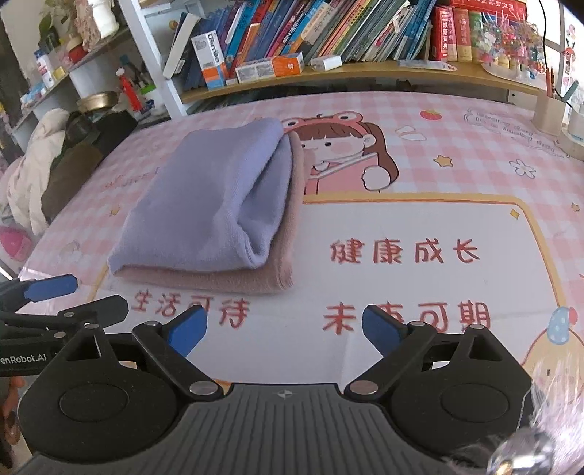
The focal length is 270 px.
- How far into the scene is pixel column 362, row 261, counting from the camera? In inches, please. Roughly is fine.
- 9 inches.
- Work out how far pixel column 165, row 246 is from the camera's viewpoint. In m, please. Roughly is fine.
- 0.22 meters.
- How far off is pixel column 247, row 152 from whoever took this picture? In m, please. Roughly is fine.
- 0.26 meters.
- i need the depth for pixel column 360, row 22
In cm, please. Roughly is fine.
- 41 centimeters.
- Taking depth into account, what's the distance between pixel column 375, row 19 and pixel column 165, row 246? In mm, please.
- 572 millimeters.
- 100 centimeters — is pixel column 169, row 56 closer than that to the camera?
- Yes.
